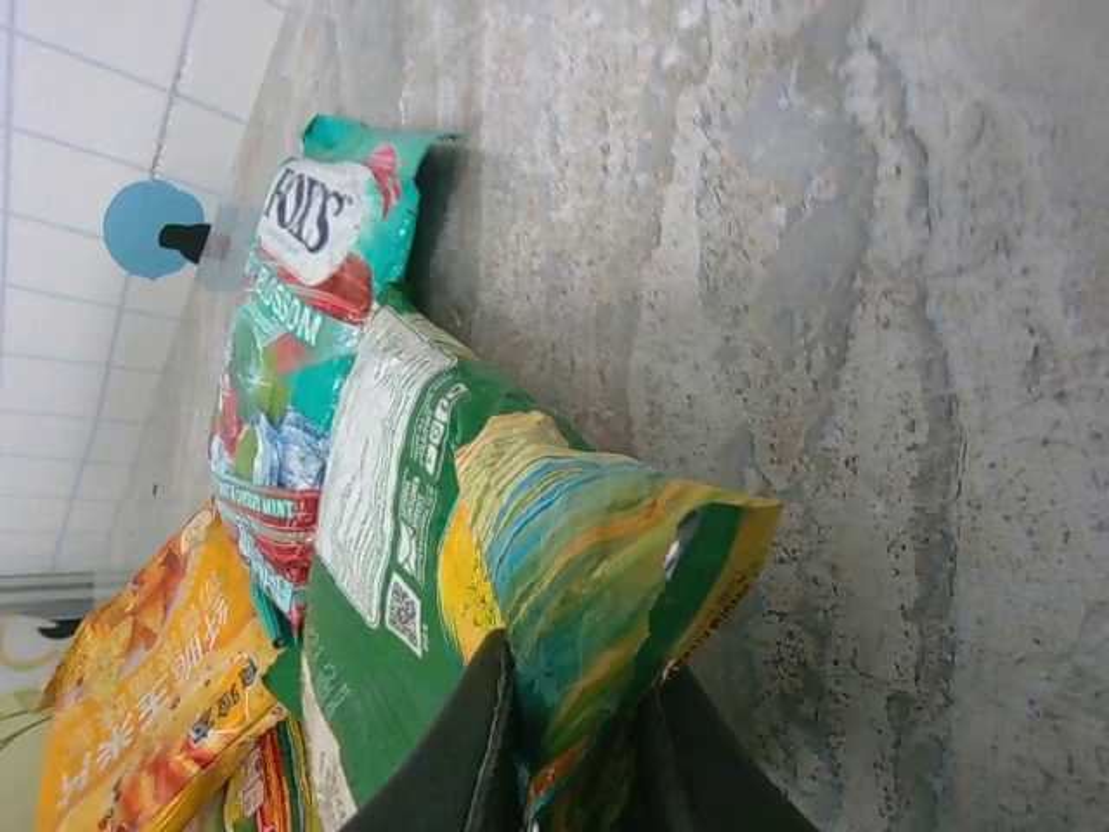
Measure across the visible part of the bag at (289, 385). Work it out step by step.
True span ≈ 14.8 cm
Edges: (241, 551), (366, 127)
Span in pixels = √((366 - 241)² + (551 - 127)²) = 442 px
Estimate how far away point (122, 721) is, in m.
0.250
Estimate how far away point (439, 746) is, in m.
0.063
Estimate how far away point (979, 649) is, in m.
0.078
